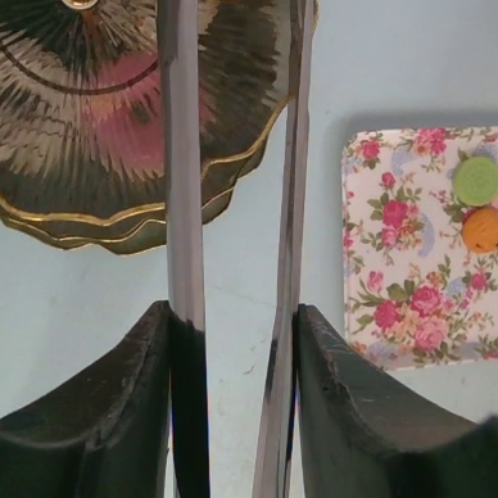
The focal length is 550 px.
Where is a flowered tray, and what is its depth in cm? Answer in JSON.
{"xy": [443, 304], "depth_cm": 51.3}
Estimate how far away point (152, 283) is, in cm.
46.4
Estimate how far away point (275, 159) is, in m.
0.470
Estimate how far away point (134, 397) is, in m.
0.086
